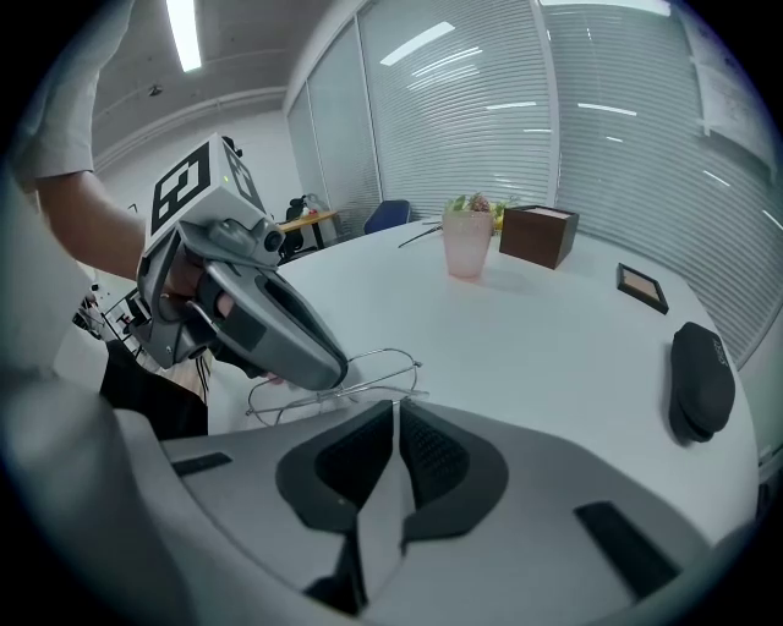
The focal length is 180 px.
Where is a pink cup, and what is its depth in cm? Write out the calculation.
Position in the image: (467, 243)
Edges: (445, 244), (487, 244)
Size in the image = 487 - 445 = 42 px
Actual size ≈ 6.1 cm
Distance = focal length * actual size / size in the image = 180 * 6.1 / 42 = 26.1 cm
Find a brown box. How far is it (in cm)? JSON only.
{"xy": [538, 236], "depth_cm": 28.6}
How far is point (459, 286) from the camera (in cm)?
27.7
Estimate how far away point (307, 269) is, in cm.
42.5
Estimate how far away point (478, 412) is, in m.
0.13
